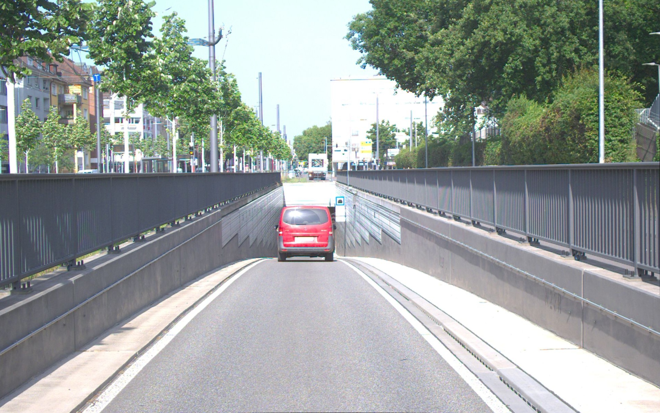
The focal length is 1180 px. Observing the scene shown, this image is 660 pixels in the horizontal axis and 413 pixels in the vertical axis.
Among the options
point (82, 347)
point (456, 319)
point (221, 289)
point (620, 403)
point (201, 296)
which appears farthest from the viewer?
point (221, 289)

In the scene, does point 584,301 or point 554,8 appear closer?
point 584,301

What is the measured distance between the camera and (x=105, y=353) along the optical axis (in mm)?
11020

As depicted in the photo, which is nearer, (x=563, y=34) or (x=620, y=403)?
(x=620, y=403)

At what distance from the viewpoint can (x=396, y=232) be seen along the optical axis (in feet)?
124

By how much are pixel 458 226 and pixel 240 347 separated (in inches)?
397

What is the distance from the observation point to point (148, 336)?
1253cm

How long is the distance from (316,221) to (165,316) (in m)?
23.8

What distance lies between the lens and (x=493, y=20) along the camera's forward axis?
189ft

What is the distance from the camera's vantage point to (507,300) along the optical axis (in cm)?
1610

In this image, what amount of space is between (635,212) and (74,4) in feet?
28.0

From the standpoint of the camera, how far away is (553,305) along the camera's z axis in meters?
13.1

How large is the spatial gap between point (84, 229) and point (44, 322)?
3.00 meters

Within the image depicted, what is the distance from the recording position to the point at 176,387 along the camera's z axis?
371 inches

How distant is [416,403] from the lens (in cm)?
863

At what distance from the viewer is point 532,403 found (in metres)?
8.66

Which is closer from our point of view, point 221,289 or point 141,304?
point 141,304

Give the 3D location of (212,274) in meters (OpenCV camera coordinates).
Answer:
(-2.43, 1.50, 24.73)

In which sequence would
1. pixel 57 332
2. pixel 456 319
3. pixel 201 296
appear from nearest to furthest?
pixel 57 332, pixel 456 319, pixel 201 296

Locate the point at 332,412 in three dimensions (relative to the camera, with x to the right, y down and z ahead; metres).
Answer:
(0.04, 1.47, 8.30)

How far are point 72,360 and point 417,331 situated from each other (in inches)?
173

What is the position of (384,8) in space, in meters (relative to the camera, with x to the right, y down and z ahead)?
(3.45, -11.75, 71.89)

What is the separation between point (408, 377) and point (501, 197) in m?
8.36
